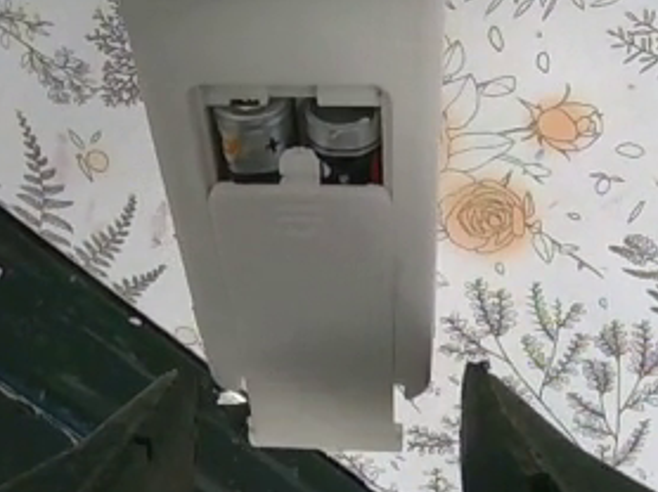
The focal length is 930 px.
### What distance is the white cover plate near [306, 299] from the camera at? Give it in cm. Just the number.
13.3

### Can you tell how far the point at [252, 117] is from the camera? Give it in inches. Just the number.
4.4

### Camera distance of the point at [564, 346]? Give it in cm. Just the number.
32.1

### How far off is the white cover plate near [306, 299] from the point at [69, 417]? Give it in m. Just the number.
0.257

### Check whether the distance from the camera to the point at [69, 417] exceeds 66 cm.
No

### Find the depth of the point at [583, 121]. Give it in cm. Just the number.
27.6

